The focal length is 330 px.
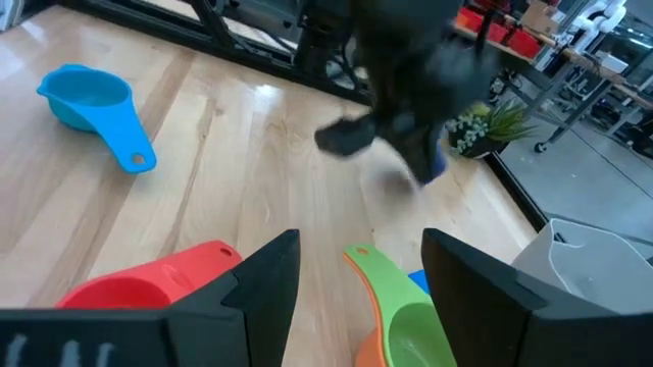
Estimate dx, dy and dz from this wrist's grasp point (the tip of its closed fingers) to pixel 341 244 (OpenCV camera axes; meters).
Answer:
(0.003, 0.039, 0.215)

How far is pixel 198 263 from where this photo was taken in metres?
0.229

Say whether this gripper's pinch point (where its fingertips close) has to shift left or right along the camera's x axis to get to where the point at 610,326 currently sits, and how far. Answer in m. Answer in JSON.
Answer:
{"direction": "right", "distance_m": 0.026}

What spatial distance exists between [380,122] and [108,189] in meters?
0.233

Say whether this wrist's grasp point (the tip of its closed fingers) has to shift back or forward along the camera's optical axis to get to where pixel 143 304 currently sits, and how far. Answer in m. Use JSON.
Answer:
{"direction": "forward", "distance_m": 0.090}

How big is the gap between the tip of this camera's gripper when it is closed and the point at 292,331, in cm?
16.3

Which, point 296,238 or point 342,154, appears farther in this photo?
point 342,154

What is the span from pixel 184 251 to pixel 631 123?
6091 mm

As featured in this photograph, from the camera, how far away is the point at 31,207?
23.3 cm

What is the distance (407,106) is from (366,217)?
139mm

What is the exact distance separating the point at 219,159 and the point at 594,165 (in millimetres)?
4785

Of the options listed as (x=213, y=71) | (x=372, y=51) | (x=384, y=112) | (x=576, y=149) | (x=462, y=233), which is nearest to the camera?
(x=372, y=51)

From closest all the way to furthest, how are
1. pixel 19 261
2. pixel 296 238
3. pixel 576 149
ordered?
1. pixel 296 238
2. pixel 19 261
3. pixel 576 149

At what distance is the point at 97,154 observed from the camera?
0.288 meters

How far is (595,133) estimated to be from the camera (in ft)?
15.280

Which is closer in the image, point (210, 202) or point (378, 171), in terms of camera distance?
point (210, 202)

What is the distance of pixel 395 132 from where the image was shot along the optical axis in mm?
282

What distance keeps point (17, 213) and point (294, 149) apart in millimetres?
259

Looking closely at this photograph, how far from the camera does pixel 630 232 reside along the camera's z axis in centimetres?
279.4

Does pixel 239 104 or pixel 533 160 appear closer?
pixel 239 104

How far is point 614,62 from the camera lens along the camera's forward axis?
2928 mm

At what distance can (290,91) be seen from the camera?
1.704 ft

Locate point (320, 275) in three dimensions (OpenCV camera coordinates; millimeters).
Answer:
(-6, 78, 288)

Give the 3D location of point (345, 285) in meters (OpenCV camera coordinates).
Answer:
(0.015, 0.088, 0.290)

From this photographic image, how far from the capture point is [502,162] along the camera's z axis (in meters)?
0.598

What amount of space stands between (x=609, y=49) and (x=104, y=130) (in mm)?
4206

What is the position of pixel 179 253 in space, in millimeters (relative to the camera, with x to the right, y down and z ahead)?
(-103, 47, 228)
